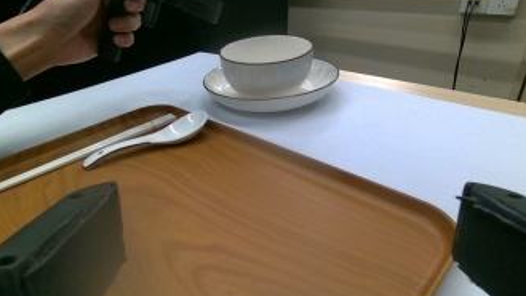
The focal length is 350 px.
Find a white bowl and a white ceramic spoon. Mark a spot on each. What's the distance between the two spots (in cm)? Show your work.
White bowl: pixel (266, 77), depth ~ 38.7 cm
White ceramic spoon: pixel (186, 127), depth ~ 37.6 cm
Gap across the image ~ 10.4 cm
Depth gap = 38.7 - 37.6 = 1.1 cm
Straight-line distance = sqrt(gap across the image**2 + depth gap**2) = sqrt(10.4**2 + 1.1**2) = 10.5 cm
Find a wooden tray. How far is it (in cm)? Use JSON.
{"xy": [283, 269], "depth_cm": 22.0}
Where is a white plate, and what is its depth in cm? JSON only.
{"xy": [298, 96], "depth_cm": 39.5}
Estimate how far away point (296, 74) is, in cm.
39.5
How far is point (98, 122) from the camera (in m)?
0.441
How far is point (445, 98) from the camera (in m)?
0.485
